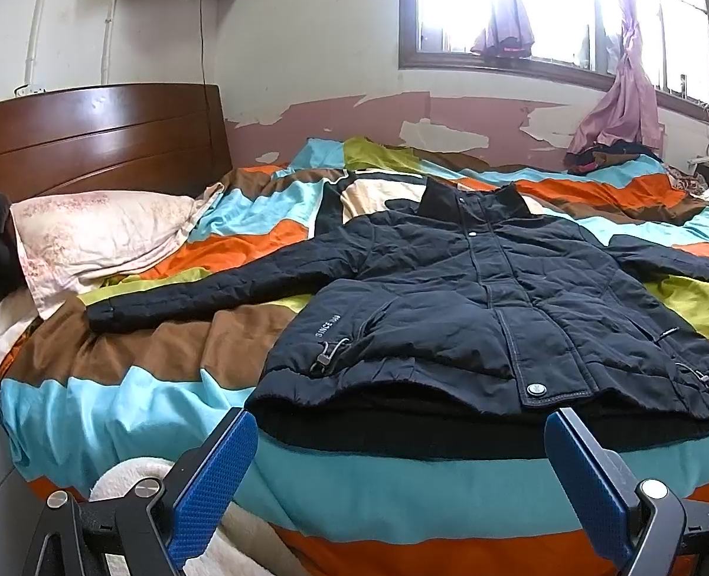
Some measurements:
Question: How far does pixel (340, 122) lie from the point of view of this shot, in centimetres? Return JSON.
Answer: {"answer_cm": 152.3}

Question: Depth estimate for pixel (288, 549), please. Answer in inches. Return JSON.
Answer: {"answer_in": 8.3}

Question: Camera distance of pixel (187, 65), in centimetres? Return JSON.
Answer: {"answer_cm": 127.2}

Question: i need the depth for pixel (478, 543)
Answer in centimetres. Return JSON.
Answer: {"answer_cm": 19.3}

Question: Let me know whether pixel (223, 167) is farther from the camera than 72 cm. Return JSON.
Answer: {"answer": true}

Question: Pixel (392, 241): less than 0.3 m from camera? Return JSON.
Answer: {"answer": false}

